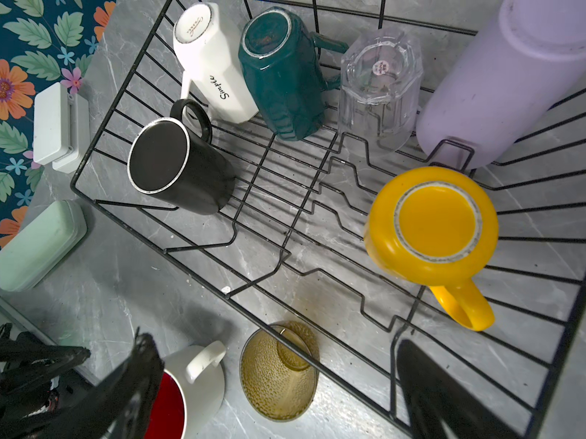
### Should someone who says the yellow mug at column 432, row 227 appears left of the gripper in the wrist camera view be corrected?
yes

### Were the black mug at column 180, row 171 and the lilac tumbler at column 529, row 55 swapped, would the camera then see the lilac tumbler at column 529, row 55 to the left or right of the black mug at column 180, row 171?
left

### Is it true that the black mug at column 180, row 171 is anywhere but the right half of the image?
yes

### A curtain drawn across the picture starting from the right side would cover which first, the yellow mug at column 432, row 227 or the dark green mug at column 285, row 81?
the yellow mug

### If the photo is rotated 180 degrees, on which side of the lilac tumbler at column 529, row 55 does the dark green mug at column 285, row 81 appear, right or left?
right

